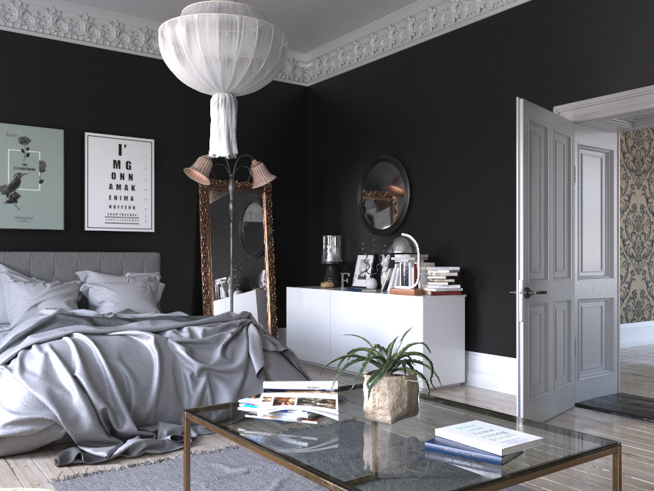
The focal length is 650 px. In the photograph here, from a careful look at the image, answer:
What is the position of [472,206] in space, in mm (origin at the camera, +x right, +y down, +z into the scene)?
(1419, -375, 6308)

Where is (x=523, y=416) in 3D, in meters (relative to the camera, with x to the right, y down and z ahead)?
(1.39, 1.21, 4.55)

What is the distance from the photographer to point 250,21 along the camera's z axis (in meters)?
3.71

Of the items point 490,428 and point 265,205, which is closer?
point 490,428

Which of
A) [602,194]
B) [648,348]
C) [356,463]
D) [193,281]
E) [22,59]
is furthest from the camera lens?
[648,348]

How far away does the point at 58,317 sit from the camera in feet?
16.3

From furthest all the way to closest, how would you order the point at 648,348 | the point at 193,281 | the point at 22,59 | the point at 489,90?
the point at 648,348
the point at 193,281
the point at 22,59
the point at 489,90

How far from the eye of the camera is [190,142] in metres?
7.80

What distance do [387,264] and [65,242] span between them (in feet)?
11.2

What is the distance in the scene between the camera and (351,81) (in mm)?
7951

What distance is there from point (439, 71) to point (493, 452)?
5.24m

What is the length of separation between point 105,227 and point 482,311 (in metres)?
4.10

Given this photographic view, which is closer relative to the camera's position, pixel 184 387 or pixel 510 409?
pixel 184 387

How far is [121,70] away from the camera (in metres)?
7.34

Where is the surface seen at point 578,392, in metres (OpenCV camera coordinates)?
(2.13, 1.24, 5.43)

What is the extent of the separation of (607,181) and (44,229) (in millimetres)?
5529

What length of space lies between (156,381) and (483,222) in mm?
3348

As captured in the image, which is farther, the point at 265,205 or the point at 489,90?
the point at 265,205

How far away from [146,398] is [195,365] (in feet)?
1.36

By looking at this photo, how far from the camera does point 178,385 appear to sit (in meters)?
4.71

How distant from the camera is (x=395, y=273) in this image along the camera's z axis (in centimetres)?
673

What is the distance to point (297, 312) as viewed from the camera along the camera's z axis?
7.67 meters

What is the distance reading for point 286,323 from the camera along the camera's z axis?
787 centimetres
